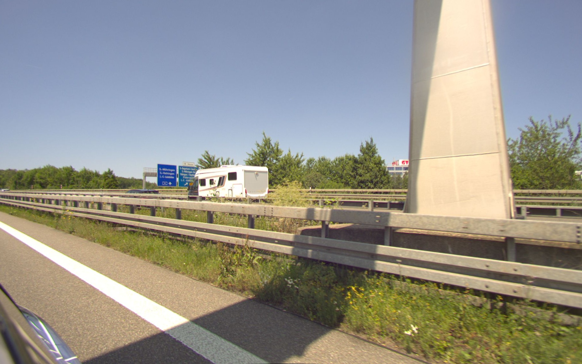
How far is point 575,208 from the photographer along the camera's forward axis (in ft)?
52.3

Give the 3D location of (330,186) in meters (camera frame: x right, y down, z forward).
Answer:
(4.38, 0.48, 30.05)

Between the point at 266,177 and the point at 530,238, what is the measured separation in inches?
685

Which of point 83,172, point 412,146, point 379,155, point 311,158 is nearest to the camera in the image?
point 412,146

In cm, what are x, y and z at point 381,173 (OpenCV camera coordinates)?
(836, -66, 2667)

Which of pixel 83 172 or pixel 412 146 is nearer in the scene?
pixel 412 146

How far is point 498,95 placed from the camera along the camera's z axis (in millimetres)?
3842

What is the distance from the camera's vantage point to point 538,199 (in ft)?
56.6

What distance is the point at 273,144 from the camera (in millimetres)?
36713

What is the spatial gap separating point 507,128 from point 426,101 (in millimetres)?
1041

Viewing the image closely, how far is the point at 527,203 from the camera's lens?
59.1 ft

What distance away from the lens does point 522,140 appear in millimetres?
22074

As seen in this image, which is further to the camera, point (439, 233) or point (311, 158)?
point (311, 158)

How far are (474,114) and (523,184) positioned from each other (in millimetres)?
20486

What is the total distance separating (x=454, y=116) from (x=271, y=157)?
31932 mm

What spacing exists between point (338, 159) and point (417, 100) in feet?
149

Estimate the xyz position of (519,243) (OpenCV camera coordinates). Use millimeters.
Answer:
(2391, 624, 3110)

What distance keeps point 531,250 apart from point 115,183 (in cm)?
7484

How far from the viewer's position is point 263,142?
122 feet

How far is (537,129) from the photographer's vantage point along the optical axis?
20.2 meters

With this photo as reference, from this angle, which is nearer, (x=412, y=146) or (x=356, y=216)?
(x=356, y=216)

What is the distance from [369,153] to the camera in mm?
28474

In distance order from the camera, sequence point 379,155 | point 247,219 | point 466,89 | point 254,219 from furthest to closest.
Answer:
point 379,155 → point 247,219 → point 254,219 → point 466,89
